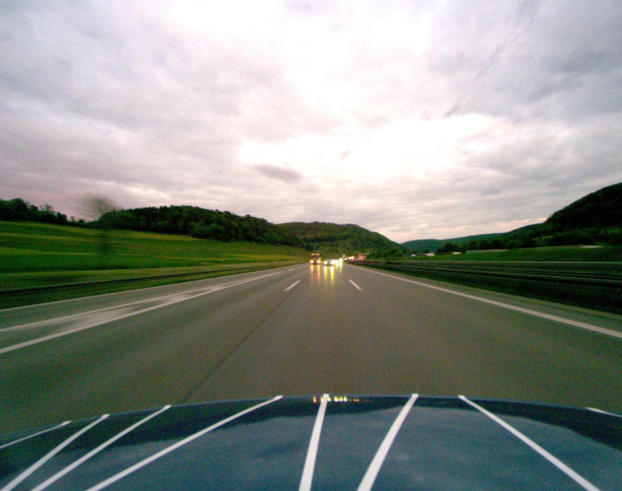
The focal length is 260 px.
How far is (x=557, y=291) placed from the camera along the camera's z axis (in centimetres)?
720

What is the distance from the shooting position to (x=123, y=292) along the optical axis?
656 inches

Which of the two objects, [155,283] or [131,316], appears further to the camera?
[155,283]

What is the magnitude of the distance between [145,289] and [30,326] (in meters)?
10.3

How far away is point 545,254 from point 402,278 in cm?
2713

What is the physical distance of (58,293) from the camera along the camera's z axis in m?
13.5

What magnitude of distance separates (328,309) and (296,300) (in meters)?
2.34

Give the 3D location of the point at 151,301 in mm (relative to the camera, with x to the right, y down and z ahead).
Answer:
(-6903, 2494, 11833)

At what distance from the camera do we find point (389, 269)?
98.8 feet

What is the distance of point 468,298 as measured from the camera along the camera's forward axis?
9.85 meters

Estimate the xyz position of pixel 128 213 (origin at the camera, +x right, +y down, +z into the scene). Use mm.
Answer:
(-25221, -4276, 38840)

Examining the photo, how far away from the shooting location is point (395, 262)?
26.9 metres

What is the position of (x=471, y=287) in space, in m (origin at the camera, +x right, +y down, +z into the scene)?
(7.73, 2.02, 12.08)

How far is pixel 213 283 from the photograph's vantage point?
20607 mm

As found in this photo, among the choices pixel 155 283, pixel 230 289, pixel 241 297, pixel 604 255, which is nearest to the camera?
pixel 241 297

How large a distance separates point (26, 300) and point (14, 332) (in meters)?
10.3

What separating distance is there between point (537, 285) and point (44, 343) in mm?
13364

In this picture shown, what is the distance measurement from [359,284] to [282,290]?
4.91 metres

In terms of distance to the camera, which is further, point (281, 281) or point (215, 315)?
point (281, 281)

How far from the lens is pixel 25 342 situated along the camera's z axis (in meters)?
6.13

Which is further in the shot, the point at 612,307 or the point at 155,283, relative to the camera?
the point at 155,283

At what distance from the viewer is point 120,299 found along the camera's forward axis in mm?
13390

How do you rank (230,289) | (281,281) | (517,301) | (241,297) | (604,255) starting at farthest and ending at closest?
1. (604,255)
2. (281,281)
3. (230,289)
4. (241,297)
5. (517,301)
